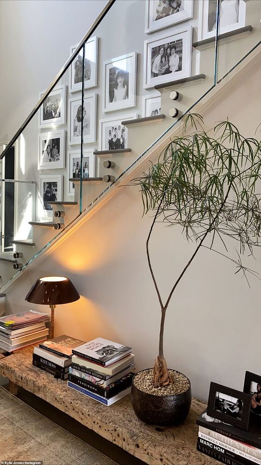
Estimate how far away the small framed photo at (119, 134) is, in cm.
214.3
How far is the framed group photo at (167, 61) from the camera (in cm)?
213.7
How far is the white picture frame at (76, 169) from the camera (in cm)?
227.5
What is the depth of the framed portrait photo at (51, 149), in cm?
249.8
